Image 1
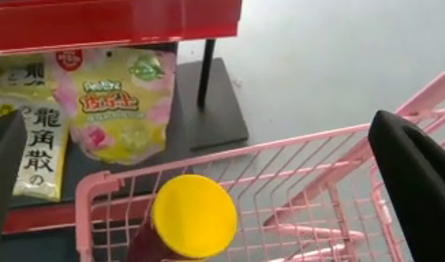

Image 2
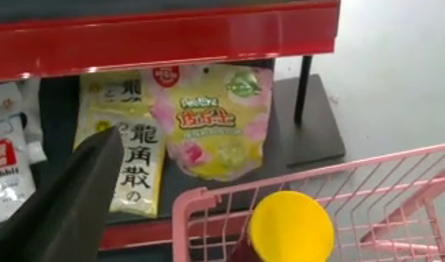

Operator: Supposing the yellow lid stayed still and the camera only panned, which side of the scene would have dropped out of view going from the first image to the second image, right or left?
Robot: right
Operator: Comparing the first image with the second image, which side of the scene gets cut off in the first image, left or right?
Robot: left
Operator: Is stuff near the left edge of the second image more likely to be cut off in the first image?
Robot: yes
